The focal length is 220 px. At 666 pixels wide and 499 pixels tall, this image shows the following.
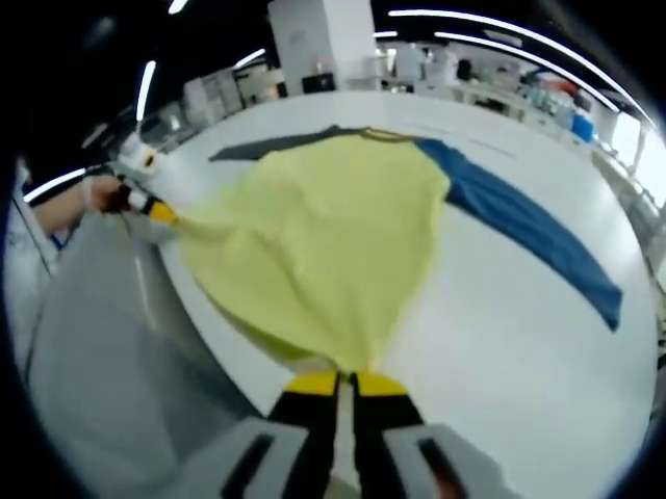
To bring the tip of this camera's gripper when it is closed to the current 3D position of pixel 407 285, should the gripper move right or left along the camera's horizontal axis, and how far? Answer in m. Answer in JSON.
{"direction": "right", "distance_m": 0.042}

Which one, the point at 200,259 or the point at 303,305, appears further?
the point at 200,259

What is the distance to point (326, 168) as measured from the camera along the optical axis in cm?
31.1

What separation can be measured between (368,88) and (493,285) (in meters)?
3.087

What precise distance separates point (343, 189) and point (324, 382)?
233 millimetres

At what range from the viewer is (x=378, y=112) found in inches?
21.12

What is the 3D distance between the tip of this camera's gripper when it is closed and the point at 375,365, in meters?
0.019

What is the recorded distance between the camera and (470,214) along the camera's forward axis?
218mm

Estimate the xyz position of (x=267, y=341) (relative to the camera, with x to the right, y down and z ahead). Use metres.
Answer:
(-0.059, 0.058, 0.160)

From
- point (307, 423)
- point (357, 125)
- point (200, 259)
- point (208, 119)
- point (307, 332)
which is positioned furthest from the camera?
point (208, 119)

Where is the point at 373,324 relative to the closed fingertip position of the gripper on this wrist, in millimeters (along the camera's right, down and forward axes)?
(11, -14, 28)

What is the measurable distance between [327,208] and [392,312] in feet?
0.478

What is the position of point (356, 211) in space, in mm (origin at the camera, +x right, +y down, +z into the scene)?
(15, -64, 237)

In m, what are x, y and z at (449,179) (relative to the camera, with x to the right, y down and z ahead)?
(0.139, -0.117, 0.244)

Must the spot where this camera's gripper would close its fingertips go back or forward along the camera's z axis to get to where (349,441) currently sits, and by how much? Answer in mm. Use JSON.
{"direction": "back", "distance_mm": 19}

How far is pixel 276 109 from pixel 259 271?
1.100 m

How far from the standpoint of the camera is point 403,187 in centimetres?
25.4

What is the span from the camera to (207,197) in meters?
0.341

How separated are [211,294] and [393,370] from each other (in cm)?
18.6

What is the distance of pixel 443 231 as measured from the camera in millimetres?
207

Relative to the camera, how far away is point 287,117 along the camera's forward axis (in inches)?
25.61

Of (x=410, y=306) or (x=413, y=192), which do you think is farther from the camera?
(x=413, y=192)

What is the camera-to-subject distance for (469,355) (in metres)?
0.131

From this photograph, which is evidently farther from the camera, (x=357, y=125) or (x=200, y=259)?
(x=357, y=125)

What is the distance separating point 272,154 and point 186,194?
22.0cm

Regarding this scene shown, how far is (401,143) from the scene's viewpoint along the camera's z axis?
0.343 m

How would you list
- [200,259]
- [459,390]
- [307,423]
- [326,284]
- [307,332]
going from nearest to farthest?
[307,423] → [459,390] → [307,332] → [326,284] → [200,259]
